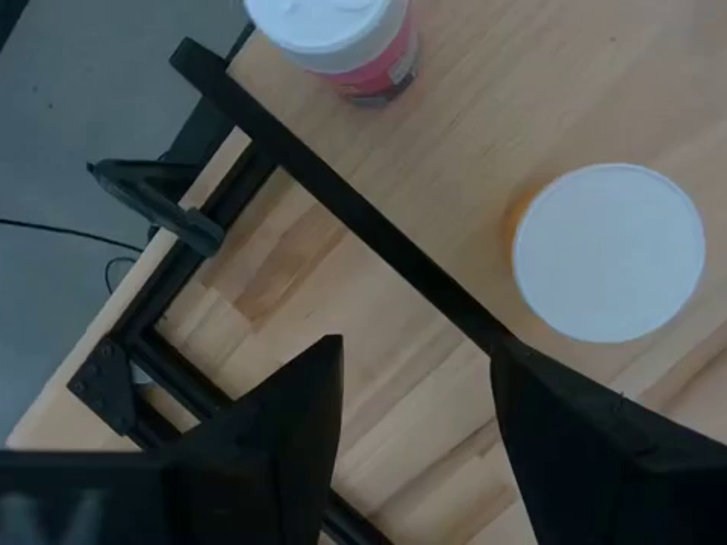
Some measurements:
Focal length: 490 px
The left/right gap between the gripper fingers and the white cap @ (608, 247) measures 0.046 m right.
Measured along the approach axis, the fingertips are short of the white cap @ (608, 247) by 0.019 m.
